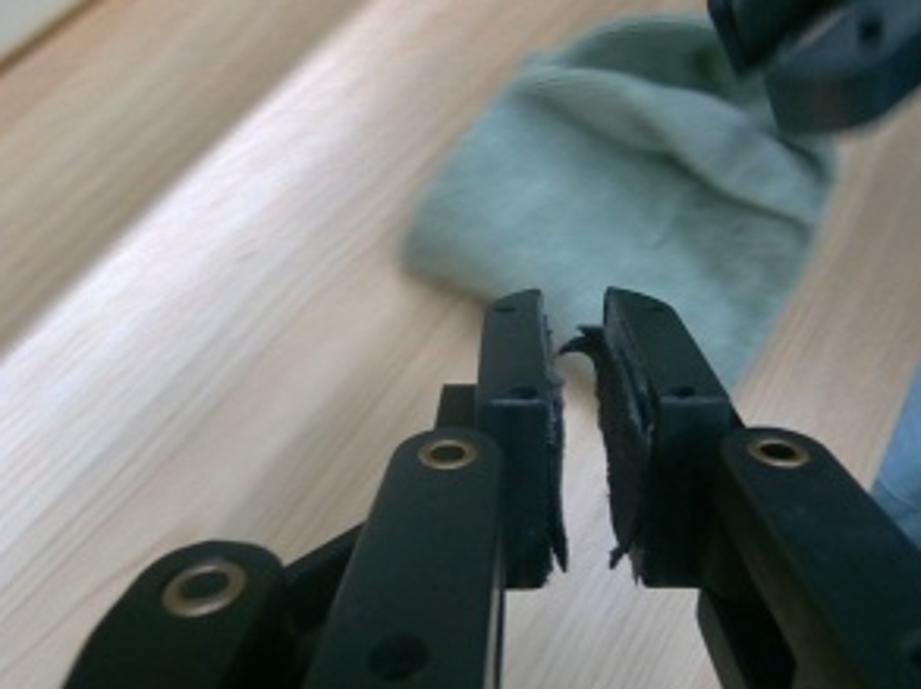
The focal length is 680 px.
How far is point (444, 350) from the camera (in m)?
0.153
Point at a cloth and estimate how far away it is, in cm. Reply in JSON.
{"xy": [623, 180], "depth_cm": 17.1}
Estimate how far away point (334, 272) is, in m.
0.152
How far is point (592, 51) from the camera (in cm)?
17.6
